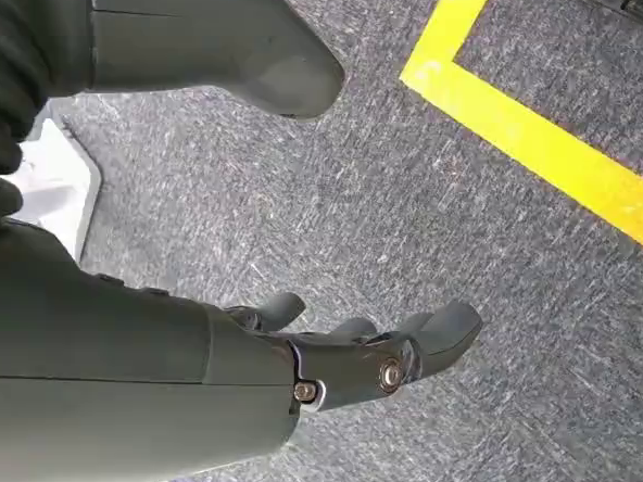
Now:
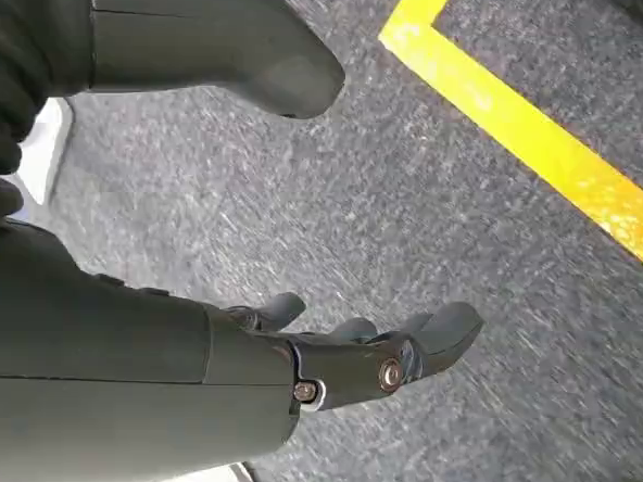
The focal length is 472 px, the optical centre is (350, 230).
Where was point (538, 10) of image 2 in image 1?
[562, 36]
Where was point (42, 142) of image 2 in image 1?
[72, 204]
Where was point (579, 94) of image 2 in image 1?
[615, 117]
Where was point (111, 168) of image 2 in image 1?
[139, 225]
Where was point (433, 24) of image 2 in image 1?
[455, 59]
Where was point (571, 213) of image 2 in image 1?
[619, 240]
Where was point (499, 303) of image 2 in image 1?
[548, 340]
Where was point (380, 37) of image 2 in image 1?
[401, 77]
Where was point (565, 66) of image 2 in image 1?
[597, 90]
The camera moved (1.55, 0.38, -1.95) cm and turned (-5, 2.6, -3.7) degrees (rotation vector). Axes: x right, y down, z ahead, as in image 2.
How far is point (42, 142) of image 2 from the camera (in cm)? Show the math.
Same point in image 1: (72, 204)
Lens distortion: small
With the camera's turn undone = (72, 204) rotated by (5, -2.6, 3.7) degrees = (43, 142)
Parallax in x = 43 - 42 = 1 px, too small to triangulate
Estimated depth: about 115.9 cm
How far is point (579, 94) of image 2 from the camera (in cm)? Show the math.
Same point in image 1: (615, 117)
Lens distortion: small
With the camera's turn undone = (615, 117) rotated by (5, -2.6, 3.7) degrees = (601, 93)
Parallax in x = 601 - 579 = 22 px
Pixels from centre = 601 - 350 = 251 px
Depth = (focal length * move right - pixels from centre * move ahead) / parallax = (472 * 1.55 - 251 * (-1.95)) / 22 = (731.6 - (-489.45)) / 22 = 1221.05 / 22 = 55.5 cm
